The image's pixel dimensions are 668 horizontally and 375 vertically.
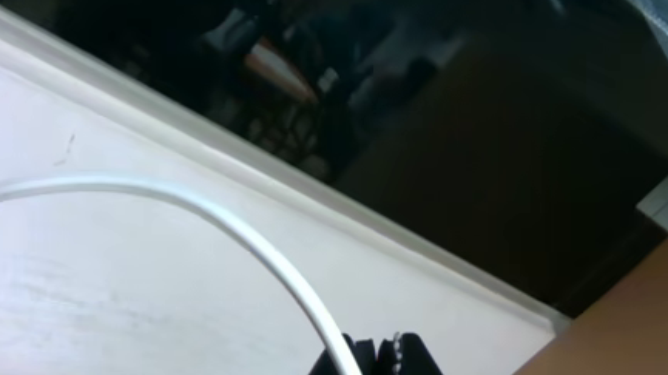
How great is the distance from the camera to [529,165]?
756mm

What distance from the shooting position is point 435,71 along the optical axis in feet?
2.012

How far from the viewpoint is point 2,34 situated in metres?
0.410

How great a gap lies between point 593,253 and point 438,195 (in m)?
0.436

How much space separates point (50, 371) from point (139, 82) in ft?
1.181

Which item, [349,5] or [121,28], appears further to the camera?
[349,5]

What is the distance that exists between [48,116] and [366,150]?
1.136 feet

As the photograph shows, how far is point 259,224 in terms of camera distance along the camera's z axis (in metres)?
0.586

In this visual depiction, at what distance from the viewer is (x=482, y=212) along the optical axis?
2.548ft

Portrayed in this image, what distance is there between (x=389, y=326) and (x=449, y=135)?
12.33 inches

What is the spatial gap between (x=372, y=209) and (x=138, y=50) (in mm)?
355

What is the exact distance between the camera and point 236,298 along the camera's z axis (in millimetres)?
638

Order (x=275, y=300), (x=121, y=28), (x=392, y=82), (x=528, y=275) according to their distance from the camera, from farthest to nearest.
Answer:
(x=528, y=275), (x=275, y=300), (x=392, y=82), (x=121, y=28)

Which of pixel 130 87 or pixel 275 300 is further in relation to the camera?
pixel 275 300

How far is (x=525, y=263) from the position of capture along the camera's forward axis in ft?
2.903

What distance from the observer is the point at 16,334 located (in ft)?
1.849

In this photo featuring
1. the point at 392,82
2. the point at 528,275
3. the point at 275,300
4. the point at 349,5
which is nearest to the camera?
the point at 349,5

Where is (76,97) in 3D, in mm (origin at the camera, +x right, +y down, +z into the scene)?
(-219, -77, 447)

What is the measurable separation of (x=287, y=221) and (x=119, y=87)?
0.230 meters

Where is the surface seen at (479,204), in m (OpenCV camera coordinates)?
(0.227, 0.026, 0.765)

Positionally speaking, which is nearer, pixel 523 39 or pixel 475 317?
pixel 523 39

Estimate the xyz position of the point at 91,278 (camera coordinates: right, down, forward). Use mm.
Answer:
(-255, 97, 554)

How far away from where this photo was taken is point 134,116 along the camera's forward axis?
1.547 ft
